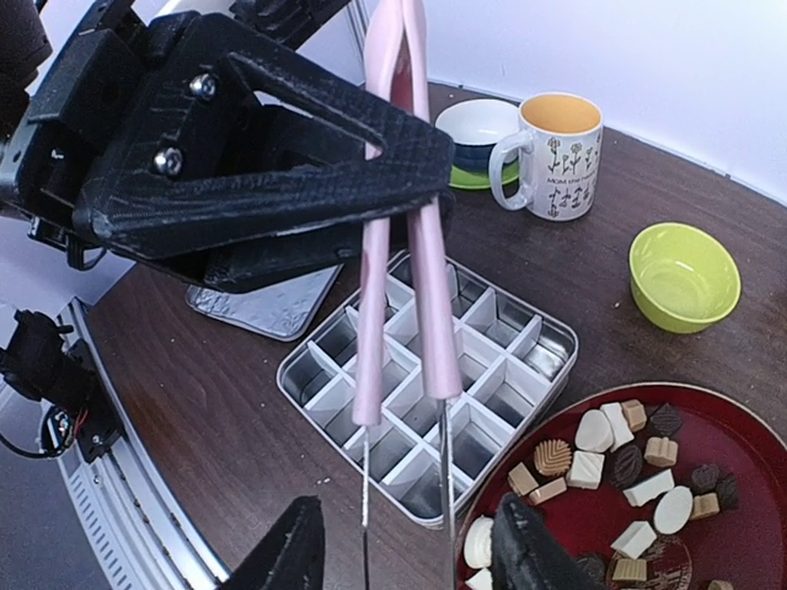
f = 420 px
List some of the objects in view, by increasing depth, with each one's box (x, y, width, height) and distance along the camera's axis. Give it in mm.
1. chocolate candy: [612, 558, 35, 23], 216 mm
2. chocolate candy: [690, 493, 29, 27], 221 mm
3. chocolate candy: [716, 473, 23, 37], 222 mm
4. chocolate candy: [575, 553, 31, 33], 225 mm
5. chocolate candy: [691, 463, 28, 32], 236 mm
6. chocolate candy: [644, 436, 35, 32], 254 mm
7. chocolate candy: [609, 444, 34, 45], 263 mm
8. chocolate candy: [508, 462, 31, 33], 272 mm
9. chocolate candy: [648, 403, 34, 35], 272 mm
10. chocolate candy: [621, 399, 26, 34], 278 mm
11. chocolate candy: [534, 440, 38, 37], 278 mm
12. silver compartment tray: [277, 253, 301, 274], 301 mm
13. green bowl: [630, 222, 112, 112], 348 mm
14. white floral mug: [488, 93, 115, 128], 353 mm
15. blue white bowl: [435, 98, 84, 75], 517 mm

